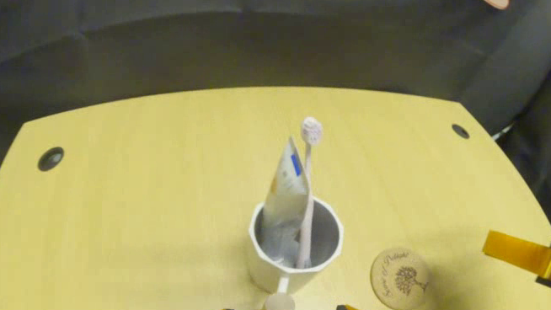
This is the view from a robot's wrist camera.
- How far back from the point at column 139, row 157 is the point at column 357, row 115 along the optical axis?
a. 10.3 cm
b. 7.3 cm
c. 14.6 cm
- c. 14.6 cm
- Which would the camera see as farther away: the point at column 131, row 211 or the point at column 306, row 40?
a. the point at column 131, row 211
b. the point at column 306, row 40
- b. the point at column 306, row 40
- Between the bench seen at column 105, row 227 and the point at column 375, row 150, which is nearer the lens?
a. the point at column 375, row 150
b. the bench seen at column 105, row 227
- b. the bench seen at column 105, row 227
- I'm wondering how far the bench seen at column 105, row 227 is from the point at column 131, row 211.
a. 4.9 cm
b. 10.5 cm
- a. 4.9 cm
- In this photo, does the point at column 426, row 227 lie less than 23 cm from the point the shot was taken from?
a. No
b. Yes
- a. No
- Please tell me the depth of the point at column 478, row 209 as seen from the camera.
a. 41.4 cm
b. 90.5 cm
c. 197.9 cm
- a. 41.4 cm
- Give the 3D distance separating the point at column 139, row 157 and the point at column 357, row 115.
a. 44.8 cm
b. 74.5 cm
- a. 44.8 cm
